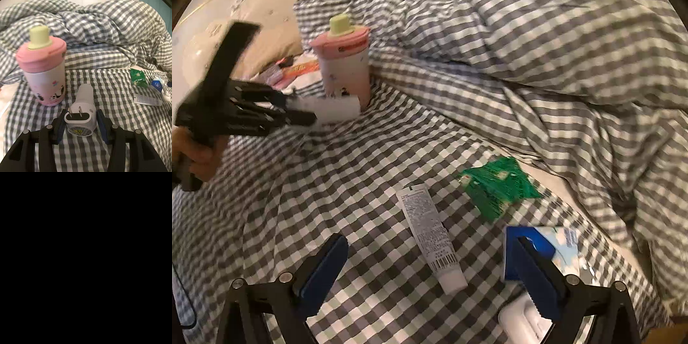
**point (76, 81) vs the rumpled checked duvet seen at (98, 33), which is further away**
point (76, 81)

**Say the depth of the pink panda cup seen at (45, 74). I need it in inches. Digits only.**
4.1

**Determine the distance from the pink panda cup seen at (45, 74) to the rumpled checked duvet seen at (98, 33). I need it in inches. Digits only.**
6.4

